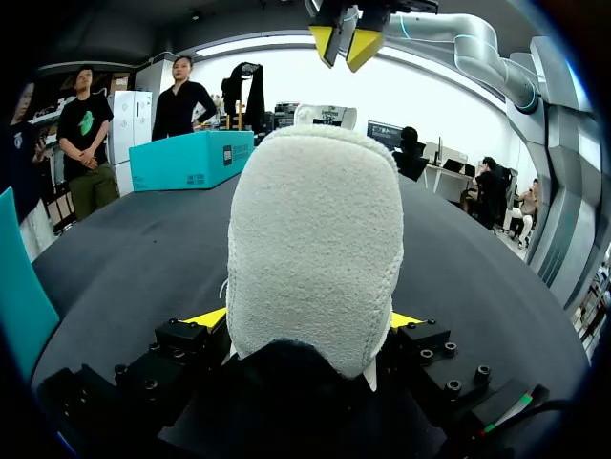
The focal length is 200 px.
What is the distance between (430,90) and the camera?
224.8 cm

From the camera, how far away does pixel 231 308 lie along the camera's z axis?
0.204 feet

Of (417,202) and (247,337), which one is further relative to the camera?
(417,202)

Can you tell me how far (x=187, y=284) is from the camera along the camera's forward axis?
157 mm

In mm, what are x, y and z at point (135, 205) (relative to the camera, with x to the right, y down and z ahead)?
(-394, -68, 344)

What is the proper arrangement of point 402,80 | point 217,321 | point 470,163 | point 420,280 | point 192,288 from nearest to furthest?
1. point 217,321
2. point 192,288
3. point 420,280
4. point 402,80
5. point 470,163

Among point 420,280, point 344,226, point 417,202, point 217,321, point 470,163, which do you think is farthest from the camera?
point 470,163

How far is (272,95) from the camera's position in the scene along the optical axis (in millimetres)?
2506

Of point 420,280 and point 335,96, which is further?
point 335,96

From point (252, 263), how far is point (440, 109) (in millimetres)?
3924

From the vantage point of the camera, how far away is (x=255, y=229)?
56mm

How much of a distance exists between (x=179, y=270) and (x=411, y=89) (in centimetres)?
372.5

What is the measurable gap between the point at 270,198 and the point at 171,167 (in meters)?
0.506

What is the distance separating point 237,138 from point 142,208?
35.3cm

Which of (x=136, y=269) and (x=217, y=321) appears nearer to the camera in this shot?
(x=217, y=321)

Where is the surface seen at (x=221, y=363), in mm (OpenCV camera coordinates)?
(-37, 59, 73)

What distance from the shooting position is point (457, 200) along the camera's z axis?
9.749ft

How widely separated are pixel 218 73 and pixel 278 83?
1.175 meters

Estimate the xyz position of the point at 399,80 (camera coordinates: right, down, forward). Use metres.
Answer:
(1.543, -2.475, 2.281)

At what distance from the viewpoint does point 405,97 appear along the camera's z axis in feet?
7.844

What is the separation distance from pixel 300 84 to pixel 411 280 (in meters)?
3.228

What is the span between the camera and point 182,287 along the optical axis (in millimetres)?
153

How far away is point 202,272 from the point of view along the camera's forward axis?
176 mm
